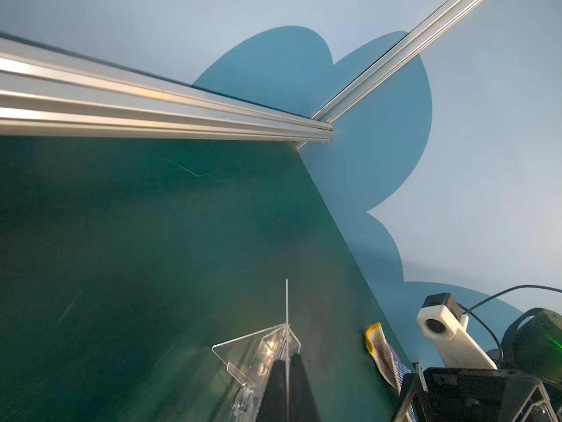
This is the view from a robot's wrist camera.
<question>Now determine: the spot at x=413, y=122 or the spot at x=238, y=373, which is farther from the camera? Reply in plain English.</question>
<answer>The more distant is the spot at x=413, y=122.</answer>
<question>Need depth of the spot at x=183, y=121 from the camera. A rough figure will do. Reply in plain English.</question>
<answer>Its depth is about 21 cm.</answer>
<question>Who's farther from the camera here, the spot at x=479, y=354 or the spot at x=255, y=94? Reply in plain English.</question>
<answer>the spot at x=255, y=94</answer>
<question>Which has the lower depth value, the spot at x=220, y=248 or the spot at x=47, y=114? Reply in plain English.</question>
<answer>I'd say the spot at x=47, y=114.</answer>
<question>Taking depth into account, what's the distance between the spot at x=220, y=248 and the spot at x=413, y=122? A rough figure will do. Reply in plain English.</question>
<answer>It's about 53 cm.</answer>
